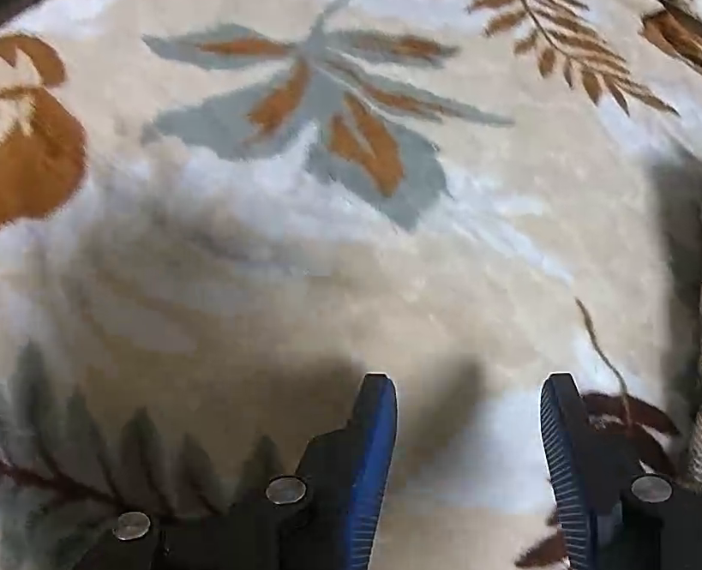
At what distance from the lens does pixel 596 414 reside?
0.174 m

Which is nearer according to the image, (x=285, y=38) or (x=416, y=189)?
(x=416, y=189)

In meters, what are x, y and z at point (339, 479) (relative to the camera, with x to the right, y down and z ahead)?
(-0.003, 0.033, 0.087)

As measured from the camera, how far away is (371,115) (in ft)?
0.693

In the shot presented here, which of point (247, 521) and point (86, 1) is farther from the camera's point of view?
point (86, 1)

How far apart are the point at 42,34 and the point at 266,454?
0.726 feet

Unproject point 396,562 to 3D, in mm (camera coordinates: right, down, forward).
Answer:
(9, 78, 135)

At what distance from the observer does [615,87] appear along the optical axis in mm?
266

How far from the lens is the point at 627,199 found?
0.754 feet

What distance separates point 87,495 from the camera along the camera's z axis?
130 millimetres

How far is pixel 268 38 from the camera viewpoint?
0.751ft

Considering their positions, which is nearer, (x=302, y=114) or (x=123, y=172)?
(x=123, y=172)

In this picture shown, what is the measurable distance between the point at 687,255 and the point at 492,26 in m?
0.166

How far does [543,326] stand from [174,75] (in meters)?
0.183

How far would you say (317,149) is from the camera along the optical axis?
0.195 m

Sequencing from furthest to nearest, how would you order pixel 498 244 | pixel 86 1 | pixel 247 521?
pixel 86 1 → pixel 498 244 → pixel 247 521

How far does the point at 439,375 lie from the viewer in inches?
6.02

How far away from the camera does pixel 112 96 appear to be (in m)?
0.198

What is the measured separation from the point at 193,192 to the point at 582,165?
177 mm

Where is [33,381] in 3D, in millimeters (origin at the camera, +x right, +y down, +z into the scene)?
(-97, 29, 136)

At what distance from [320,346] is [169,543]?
0.089 m

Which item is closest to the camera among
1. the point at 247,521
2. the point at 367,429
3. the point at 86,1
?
the point at 247,521

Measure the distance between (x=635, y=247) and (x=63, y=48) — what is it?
28.7 centimetres
